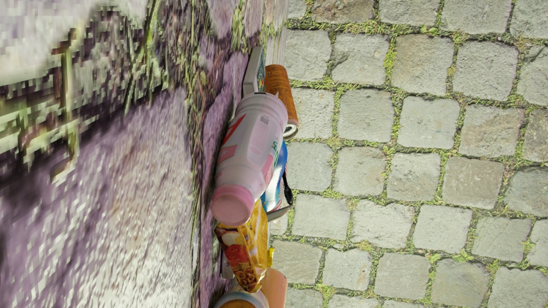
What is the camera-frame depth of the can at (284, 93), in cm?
89.8
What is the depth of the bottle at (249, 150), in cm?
52.6
